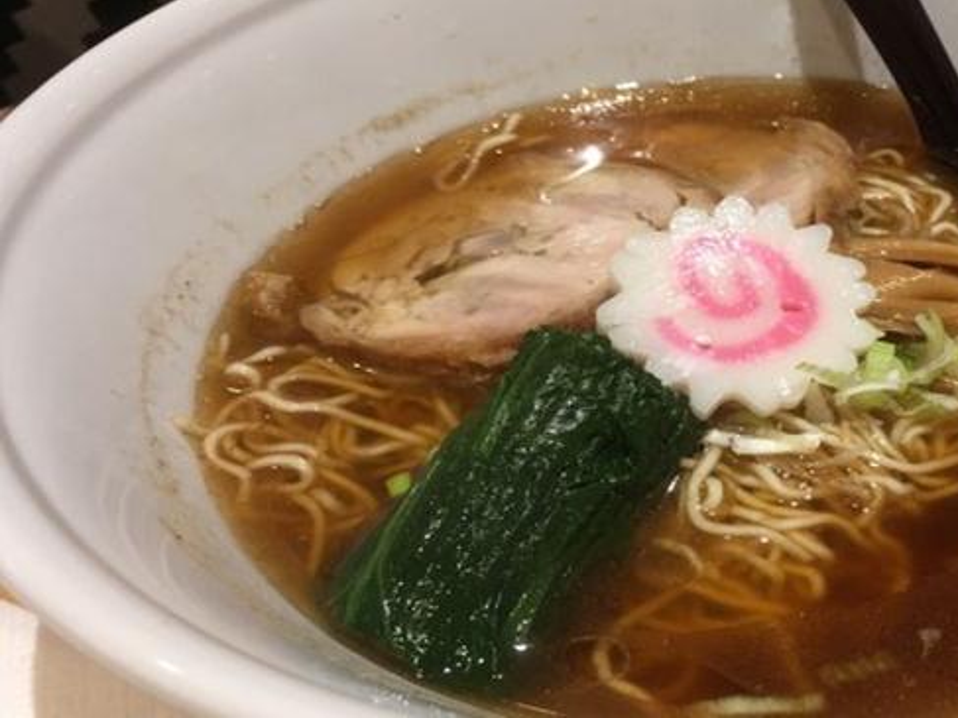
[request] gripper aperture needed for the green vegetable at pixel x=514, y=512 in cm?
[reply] 2.7
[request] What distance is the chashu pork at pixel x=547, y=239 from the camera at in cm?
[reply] 33.9
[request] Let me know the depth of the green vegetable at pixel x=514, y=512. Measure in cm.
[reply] 29.0
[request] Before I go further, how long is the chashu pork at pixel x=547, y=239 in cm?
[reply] 9.3
